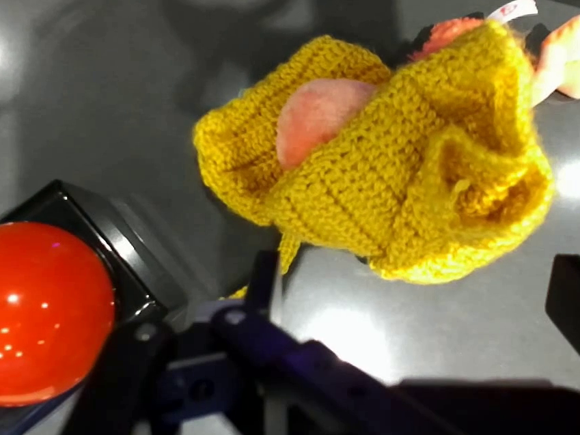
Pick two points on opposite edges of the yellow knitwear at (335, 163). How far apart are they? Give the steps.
Real size ≈ 20.0 cm
Endpoints: (201, 176), (539, 145)
Size in the image = √((539 − 201)² + (176 − 145)²) = 339 px
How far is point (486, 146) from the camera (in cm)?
25.6
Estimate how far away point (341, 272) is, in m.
0.351
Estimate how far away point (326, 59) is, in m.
0.324
